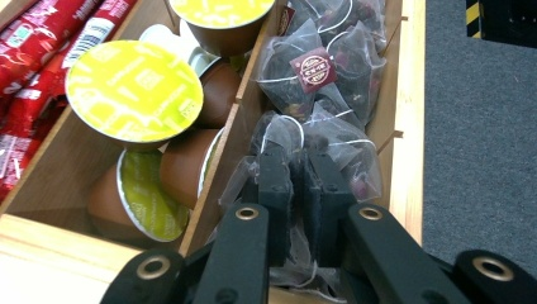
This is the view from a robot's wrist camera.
How broad is the tea bag at (359, 62) in cm? Roughly is fine. Spell it out. -> three centimetres
Work out how long the tea bag at (359, 62) is. Report lengths in cm. Roughly is fine. Spell it out. -> four centimetres
